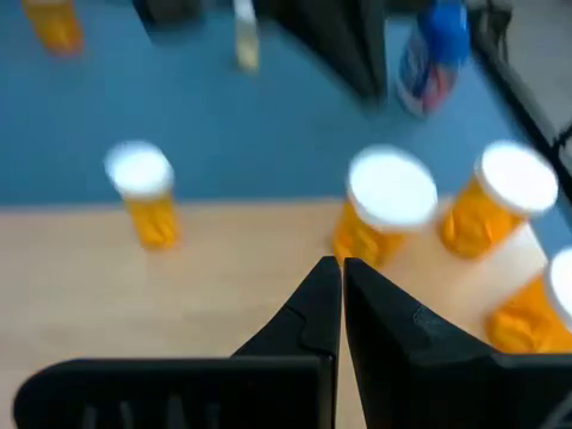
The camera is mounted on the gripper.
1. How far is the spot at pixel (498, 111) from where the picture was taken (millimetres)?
It's roughly 415 millimetres from the lens.
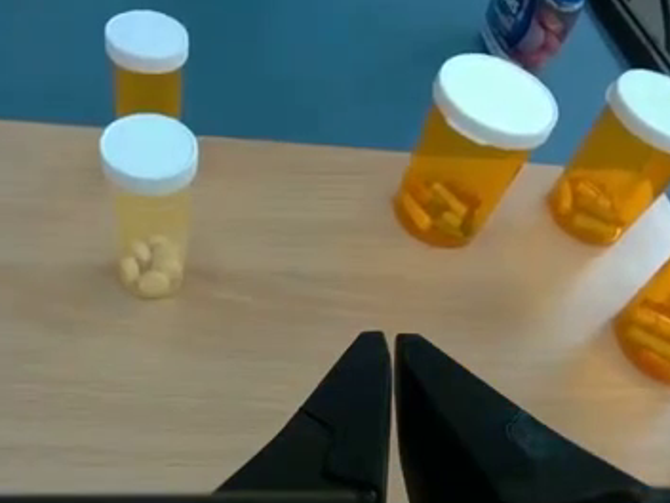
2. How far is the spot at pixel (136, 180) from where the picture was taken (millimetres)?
It's roughly 166 millimetres from the lens.
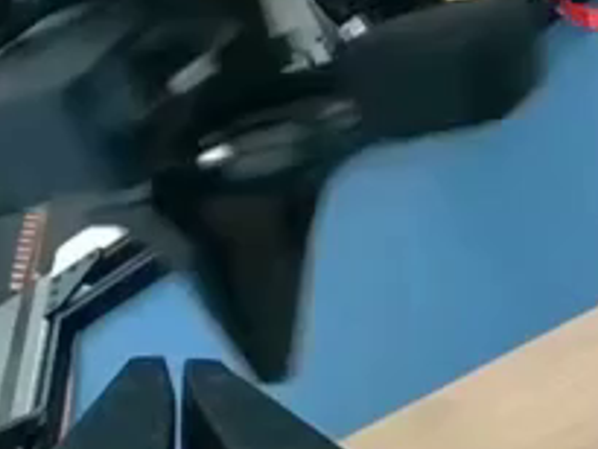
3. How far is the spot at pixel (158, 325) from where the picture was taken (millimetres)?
It's roughly 710 millimetres from the lens.
